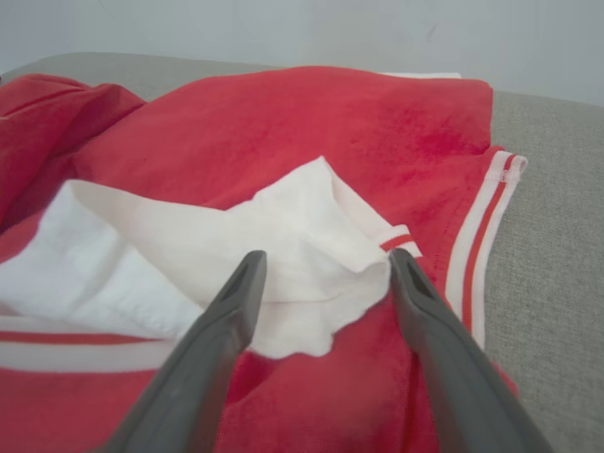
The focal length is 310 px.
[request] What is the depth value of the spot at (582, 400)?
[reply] roughly 7.6 cm
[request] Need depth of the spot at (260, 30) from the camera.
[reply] roughly 49.9 cm
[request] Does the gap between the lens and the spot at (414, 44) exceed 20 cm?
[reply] yes
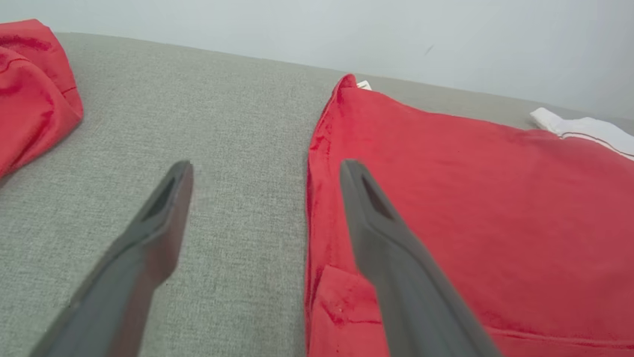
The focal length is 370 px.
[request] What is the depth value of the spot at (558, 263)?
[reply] roughly 24.9 cm
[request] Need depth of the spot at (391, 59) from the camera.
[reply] roughly 64.0 cm
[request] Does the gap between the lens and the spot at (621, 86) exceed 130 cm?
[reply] no
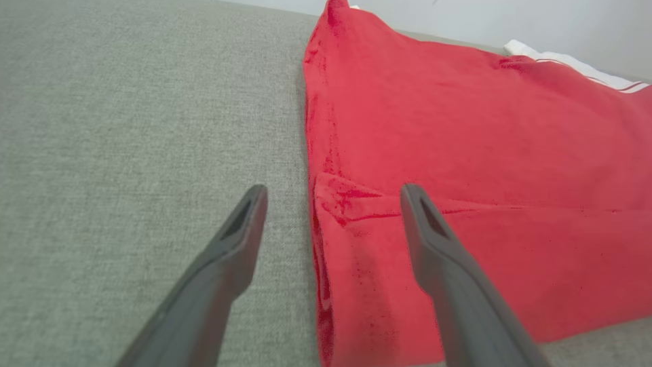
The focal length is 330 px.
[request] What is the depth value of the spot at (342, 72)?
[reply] roughly 23.1 cm
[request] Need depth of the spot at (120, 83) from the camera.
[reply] roughly 18.3 cm
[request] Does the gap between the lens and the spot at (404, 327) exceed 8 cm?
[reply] yes
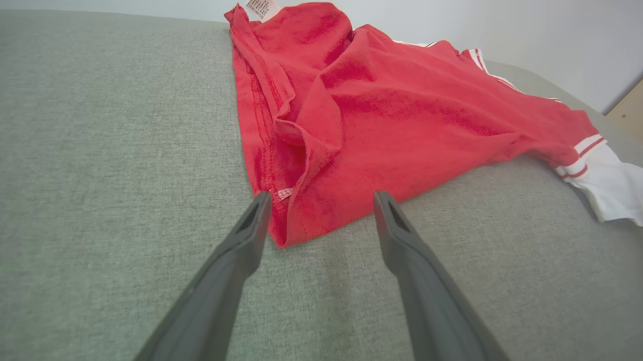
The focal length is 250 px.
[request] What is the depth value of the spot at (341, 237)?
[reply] roughly 14.3 cm
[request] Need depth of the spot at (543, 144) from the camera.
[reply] roughly 22.1 cm
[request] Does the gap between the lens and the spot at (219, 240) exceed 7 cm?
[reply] yes
